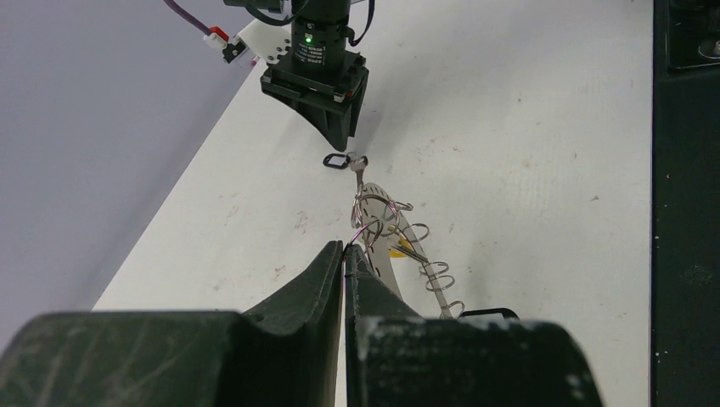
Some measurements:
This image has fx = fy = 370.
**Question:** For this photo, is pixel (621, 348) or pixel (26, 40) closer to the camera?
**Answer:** Pixel (621, 348)

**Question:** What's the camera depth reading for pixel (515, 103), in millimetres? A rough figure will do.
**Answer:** 411 mm

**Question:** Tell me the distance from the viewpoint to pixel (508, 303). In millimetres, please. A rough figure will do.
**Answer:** 299 mm

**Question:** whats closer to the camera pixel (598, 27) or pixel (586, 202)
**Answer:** Pixel (586, 202)

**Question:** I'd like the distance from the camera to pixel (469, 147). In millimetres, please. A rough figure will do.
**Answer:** 407 mm

